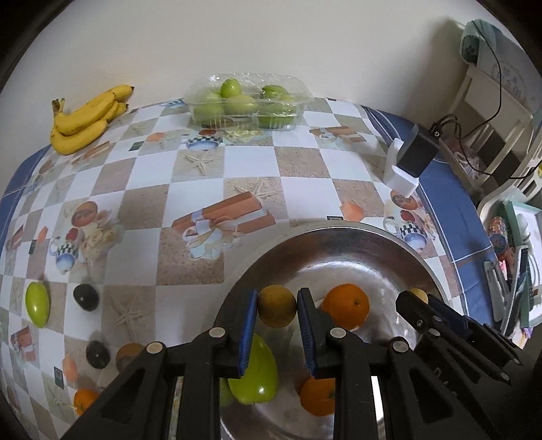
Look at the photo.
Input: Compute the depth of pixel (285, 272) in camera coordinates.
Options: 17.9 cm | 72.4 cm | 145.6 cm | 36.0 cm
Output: 17.9 cm
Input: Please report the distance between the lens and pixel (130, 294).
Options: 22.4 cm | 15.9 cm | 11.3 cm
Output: 15.9 cm
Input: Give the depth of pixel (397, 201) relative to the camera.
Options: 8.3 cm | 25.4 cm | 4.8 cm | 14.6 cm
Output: 25.4 cm
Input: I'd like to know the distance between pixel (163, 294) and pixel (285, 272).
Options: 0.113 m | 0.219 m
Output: 0.113 m
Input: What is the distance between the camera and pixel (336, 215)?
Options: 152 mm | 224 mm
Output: 224 mm
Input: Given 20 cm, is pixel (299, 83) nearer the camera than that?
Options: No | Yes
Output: No
